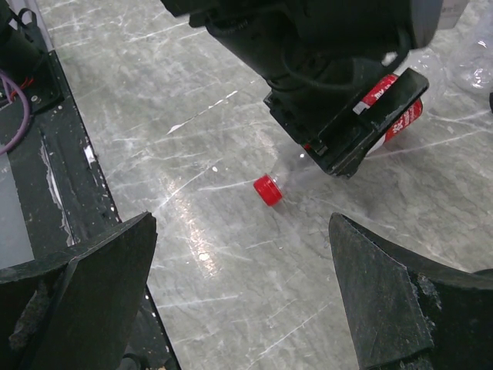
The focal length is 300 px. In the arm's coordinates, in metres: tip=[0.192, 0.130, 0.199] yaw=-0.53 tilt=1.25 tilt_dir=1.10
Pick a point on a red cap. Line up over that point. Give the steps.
Red cap: at (264, 185)
Going straight down, the gripper lands at: (280, 264)
Gap right in the picture ≈ -0.011 m
Gap up in the picture ≈ 0.075 m
Picture right, in the arm's axes = (cos(yaw), sin(yaw)) = (cos(-0.53), sin(-0.53)) = (0.863, -0.506)
Picture up, in the arm's axes = (-sin(yaw), cos(yaw)) = (0.506, 0.863)
Move = gap right × picture right + gap up × picture up = -0.011 × (0.863, -0.506) + 0.075 × (0.506, 0.863) = (0.028, 0.070) m
New position = tip + move = (0.192, 0.130) + (0.028, 0.070) = (0.220, 0.200) m
Distance to move = √(0.028² + 0.070²) = 0.075 m
Lined up already (within 0.02 m)? 0.075 ≥ 0.02, so no
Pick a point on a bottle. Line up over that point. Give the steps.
Bottle: at (470, 65)
Going straight down, the gripper lands at: (280, 264)
Gap right in the picture ≈ 0.231 m
Gap up in the picture ≈ 0.222 m
Picture right, in the arm's axes = (cos(yaw), sin(yaw)) = (cos(-0.53), sin(-0.53)) = (0.863, -0.506)
Picture up, in the arm's axes = (-sin(yaw), cos(yaw)) = (0.506, 0.863)
Move = gap right × picture right + gap up × picture up = 0.231 × (0.863, -0.506) + 0.222 × (0.506, 0.863) = (0.312, 0.075) m
New position = tip + move = (0.192, 0.130) + (0.312, 0.075) = (0.504, 0.205) m
Distance to move = √(0.312² + 0.075²) = 0.321 m
Lined up already (within 0.02 m)? 0.321 ≥ 0.02, so no
